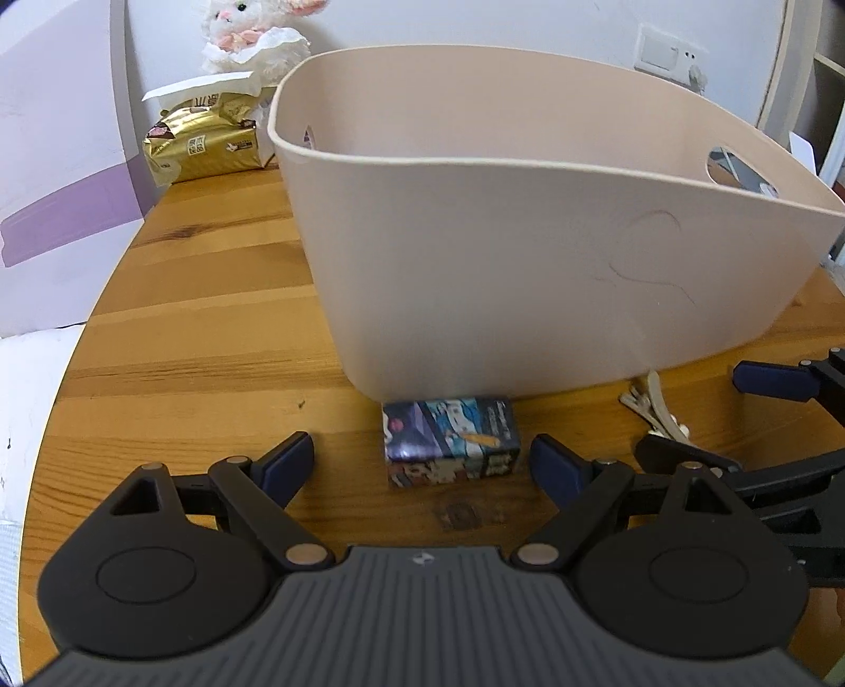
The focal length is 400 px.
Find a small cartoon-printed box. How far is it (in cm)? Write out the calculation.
Position in the image: (450, 439)
Edges: (384, 445), (518, 436)
Size in the image = sqrt((518 - 384)^2 + (445 - 436)^2) = 134 px
Real size: about 4.9 cm
Depth = focal length * real size / size in the image = 400 * 4.9 / 134 = 14.6 cm
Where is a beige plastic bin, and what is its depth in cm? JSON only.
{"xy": [515, 223], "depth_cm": 8.3}
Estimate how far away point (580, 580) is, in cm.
5.1
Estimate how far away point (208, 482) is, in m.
0.09
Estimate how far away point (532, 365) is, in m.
0.14
